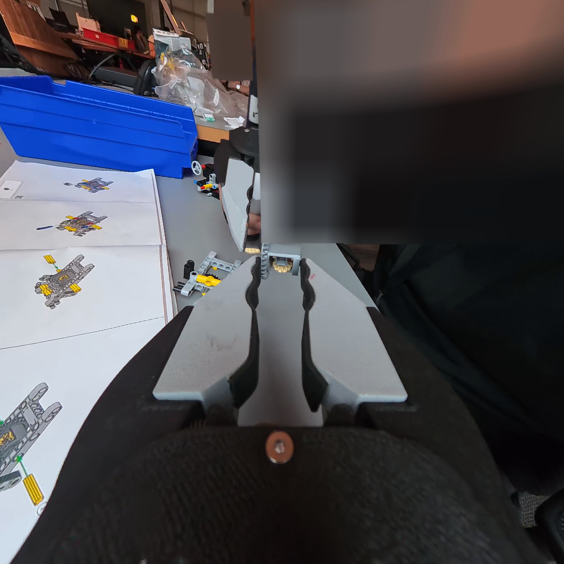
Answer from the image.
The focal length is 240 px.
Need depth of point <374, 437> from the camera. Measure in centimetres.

Roughly 5.1 cm.

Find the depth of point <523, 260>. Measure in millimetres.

I'd say 210 mm.

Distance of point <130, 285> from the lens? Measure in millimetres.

I'd say 225 mm.

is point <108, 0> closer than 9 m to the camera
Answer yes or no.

yes

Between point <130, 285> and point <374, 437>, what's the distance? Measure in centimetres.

About 24.1 cm apart.

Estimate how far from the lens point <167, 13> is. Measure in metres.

Point <167, 13> sits about 2.069 m away.

